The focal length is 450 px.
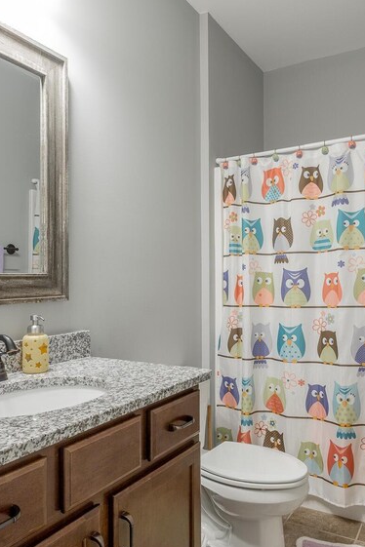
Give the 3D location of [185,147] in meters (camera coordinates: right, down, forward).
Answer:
(0.02, -0.65, 2.32)

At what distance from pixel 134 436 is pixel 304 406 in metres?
1.31

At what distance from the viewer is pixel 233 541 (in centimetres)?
176

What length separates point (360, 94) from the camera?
276cm

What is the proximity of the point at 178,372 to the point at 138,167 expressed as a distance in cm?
100

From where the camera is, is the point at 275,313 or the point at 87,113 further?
the point at 275,313

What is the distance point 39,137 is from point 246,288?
1.24 meters

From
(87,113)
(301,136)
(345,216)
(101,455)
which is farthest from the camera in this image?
(301,136)

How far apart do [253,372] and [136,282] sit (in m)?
0.83

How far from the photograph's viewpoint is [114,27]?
187 centimetres

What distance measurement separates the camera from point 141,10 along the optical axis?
6.68 ft

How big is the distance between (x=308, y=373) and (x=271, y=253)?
633 mm

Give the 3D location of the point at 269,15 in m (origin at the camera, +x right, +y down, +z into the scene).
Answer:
(0.49, -1.44, 2.46)

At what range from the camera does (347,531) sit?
1988 mm

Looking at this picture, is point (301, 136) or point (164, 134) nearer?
point (164, 134)

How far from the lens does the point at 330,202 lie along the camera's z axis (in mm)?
2116

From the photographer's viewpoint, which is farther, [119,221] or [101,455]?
[119,221]

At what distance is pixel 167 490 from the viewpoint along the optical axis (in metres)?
1.24

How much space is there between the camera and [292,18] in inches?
97.7

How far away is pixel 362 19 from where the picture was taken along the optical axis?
8.03 ft

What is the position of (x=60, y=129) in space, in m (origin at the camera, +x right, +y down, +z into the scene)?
(-0.42, -0.50, 1.61)

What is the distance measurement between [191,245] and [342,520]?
154 cm

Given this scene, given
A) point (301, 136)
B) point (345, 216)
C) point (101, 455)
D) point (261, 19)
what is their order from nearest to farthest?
point (101, 455) → point (345, 216) → point (261, 19) → point (301, 136)
